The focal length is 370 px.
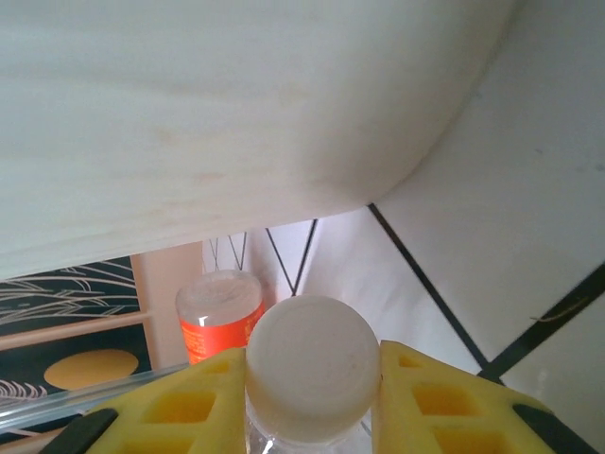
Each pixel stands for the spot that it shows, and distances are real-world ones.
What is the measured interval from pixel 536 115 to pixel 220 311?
0.658 feet

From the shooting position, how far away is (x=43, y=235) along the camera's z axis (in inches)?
2.93

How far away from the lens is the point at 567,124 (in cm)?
7.1

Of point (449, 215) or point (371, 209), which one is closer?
point (449, 215)

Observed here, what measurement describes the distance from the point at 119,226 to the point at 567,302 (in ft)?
0.315

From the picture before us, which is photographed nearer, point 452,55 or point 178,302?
point 452,55

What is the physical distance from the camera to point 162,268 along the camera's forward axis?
0.665 metres

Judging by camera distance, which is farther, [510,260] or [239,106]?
[510,260]

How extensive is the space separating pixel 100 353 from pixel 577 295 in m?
0.890

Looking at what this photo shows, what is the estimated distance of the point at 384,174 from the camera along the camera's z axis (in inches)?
4.18

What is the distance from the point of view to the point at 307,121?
2.96 inches

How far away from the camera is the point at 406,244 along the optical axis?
12.2cm

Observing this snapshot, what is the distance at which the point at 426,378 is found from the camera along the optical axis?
0.072 m

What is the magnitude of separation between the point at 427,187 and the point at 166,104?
0.251 ft

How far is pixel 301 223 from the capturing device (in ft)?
0.669

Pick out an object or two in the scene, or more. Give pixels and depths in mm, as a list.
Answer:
- bin (236, 113): 67 mm

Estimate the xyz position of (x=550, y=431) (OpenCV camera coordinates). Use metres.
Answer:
(0.037, 0.030, 0.055)

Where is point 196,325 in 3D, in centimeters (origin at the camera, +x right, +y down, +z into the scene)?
(-6.6, 5.9, 23.2)
